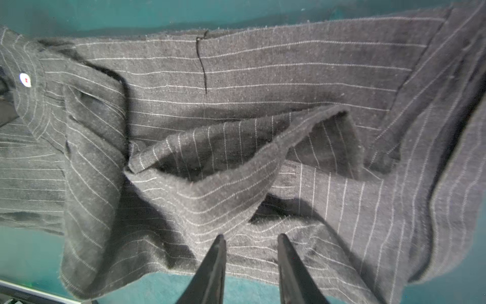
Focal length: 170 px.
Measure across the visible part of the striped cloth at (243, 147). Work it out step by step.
Real size ~ 20.8 cm
Endpoints: (243, 30), (243, 277)
Size in pixels = 277 - 30 = 247 px
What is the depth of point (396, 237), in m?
0.14
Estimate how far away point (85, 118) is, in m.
0.14
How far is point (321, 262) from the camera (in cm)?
14.6
